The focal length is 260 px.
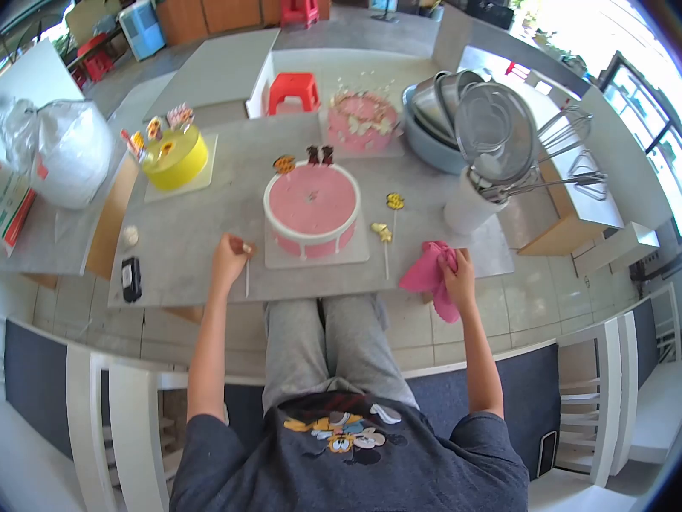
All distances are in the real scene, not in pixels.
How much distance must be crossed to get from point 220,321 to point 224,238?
162 mm

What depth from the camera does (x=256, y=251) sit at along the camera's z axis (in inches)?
20.29

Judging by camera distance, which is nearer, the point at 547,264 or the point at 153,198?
the point at 153,198

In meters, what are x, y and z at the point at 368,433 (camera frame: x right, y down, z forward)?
(0.038, 0.219, 0.271)

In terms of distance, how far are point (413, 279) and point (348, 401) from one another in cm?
26.0

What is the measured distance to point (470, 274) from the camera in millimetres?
454

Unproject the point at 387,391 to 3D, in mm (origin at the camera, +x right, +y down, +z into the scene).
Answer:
(96, 266, 463)

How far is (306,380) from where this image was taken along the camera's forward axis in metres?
0.462

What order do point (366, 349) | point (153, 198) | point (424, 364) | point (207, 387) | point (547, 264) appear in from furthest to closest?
1. point (547, 264)
2. point (424, 364)
3. point (153, 198)
4. point (366, 349)
5. point (207, 387)

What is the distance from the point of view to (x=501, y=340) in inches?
37.60

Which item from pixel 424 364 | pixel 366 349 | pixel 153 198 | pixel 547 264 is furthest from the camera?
pixel 547 264

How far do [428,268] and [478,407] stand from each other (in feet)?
0.921

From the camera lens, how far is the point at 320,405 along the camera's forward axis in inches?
15.98

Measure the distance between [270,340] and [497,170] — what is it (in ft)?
1.849

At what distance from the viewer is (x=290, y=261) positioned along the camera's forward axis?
0.513 m

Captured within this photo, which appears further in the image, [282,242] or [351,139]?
[351,139]

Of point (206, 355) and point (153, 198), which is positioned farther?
point (153, 198)

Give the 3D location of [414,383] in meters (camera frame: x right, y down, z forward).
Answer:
(0.199, 0.331, 0.612)

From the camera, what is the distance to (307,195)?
473mm

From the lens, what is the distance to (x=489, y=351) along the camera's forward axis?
39.1 centimetres

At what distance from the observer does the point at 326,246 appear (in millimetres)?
520

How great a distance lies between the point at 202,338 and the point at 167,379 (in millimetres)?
201

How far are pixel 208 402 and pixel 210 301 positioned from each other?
0.542 ft
